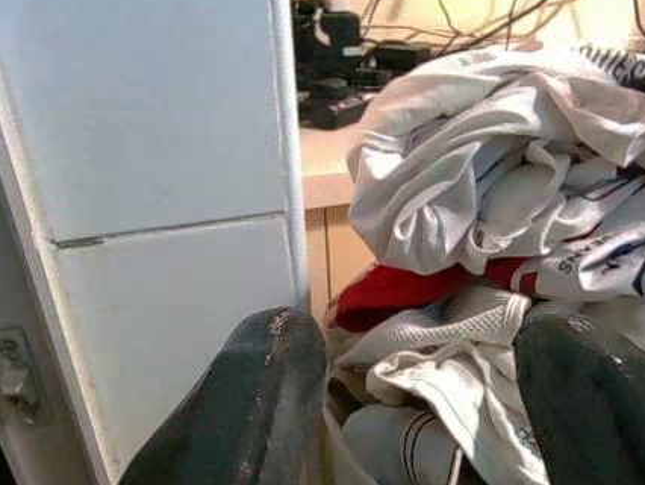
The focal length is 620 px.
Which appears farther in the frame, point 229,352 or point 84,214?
point 84,214

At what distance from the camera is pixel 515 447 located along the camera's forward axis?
26.2 cm

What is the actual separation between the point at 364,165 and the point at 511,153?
0.076 m

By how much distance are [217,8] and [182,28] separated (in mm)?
18

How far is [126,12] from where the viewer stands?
27.6 centimetres

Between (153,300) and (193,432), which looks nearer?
(193,432)

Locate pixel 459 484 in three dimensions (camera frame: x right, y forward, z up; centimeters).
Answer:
(6.4, 28.0, -11.3)

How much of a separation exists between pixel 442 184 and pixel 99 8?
0.176 metres

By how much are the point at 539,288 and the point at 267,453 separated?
25.8 centimetres

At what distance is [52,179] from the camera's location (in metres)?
0.293

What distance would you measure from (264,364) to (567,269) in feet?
0.836

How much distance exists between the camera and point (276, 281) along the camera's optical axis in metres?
0.353

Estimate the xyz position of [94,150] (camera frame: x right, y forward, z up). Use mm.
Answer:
(-104, 294, 42)

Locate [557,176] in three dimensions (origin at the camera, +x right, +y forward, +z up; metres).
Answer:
(0.116, 0.298, 0.032)

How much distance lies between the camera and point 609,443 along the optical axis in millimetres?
66

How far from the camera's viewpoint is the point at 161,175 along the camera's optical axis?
0.309 metres

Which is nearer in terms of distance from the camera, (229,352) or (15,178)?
(229,352)

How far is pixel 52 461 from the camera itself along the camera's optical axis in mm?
343

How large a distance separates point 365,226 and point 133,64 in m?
0.136

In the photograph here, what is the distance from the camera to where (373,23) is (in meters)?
0.996

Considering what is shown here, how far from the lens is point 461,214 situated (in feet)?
1.032
